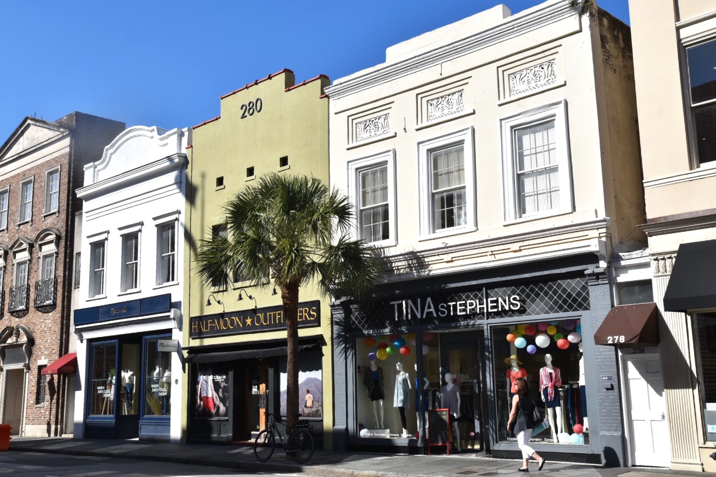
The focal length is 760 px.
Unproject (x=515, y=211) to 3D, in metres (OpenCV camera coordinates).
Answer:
(3.20, -0.54, 15.40)

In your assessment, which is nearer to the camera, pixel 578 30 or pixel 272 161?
pixel 578 30

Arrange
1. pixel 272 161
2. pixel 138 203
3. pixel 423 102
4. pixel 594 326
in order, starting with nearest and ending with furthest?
1. pixel 594 326
2. pixel 423 102
3. pixel 272 161
4. pixel 138 203

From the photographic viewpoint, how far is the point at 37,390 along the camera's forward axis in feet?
91.6

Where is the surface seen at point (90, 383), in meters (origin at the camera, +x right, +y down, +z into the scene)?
(-8.95, 4.86, 25.38)

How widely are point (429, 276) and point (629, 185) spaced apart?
449 centimetres

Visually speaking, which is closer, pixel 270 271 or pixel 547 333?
pixel 547 333

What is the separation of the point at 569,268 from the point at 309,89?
29.5ft

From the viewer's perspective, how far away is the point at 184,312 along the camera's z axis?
22.5 m

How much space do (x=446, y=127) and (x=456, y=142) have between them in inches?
18.2

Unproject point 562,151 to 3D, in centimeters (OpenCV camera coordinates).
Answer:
(399, -170, 1479)

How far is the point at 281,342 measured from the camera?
64.3 ft

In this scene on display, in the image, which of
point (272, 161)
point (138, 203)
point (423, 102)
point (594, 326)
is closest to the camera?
point (594, 326)

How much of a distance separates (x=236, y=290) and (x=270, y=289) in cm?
138

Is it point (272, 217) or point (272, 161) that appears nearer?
point (272, 217)

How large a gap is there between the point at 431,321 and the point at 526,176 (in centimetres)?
377

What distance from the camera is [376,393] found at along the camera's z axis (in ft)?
58.4

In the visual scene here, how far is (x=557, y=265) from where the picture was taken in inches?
572

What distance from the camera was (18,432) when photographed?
1142 inches

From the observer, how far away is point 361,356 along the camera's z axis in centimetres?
1800

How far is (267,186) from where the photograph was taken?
16.6 m

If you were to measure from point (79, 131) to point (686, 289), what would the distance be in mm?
23539

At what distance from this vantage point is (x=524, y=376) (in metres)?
15.1
